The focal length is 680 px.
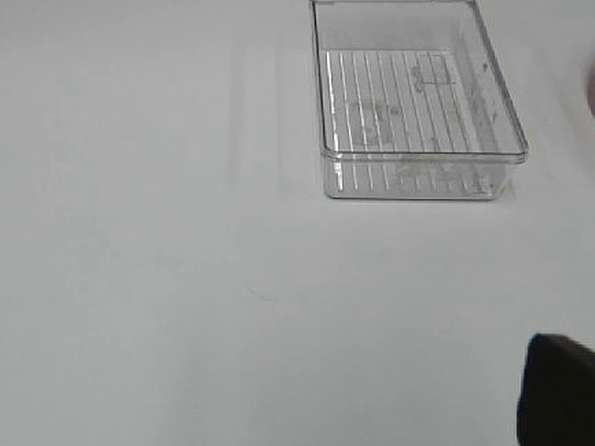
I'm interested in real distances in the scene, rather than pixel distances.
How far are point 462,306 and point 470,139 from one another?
156 millimetres

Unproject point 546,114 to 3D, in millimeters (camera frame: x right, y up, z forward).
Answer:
(195, 86, 552)

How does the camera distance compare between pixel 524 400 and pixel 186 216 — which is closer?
pixel 524 400

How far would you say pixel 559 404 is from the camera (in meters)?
0.112

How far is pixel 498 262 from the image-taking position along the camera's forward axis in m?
0.454

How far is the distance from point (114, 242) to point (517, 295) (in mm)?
260

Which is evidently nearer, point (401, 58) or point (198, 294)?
point (198, 294)

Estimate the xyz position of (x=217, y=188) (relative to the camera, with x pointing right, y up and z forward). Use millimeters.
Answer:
(-57, 25, 481)

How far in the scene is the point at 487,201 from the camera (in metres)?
0.489

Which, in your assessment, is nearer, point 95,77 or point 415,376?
point 415,376

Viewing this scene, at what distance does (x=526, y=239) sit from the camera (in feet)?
1.537

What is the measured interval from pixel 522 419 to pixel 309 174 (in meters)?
0.378

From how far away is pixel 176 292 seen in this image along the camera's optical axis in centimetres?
42.2

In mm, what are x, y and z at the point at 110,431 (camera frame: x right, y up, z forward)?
(-101, -112, 363)

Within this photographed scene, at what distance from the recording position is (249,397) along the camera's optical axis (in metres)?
0.381

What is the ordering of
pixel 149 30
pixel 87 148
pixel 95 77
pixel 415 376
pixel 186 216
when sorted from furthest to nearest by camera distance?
1. pixel 149 30
2. pixel 95 77
3. pixel 87 148
4. pixel 186 216
5. pixel 415 376

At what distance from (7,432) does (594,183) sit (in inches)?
16.55

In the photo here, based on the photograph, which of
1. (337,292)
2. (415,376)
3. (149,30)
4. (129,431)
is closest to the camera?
(129,431)

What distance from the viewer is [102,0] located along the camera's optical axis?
62.4 centimetres

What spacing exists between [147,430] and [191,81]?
298 millimetres

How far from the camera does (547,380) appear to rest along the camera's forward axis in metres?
0.116

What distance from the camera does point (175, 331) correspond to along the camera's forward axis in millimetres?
405

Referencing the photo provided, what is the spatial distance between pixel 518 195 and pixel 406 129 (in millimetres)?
97
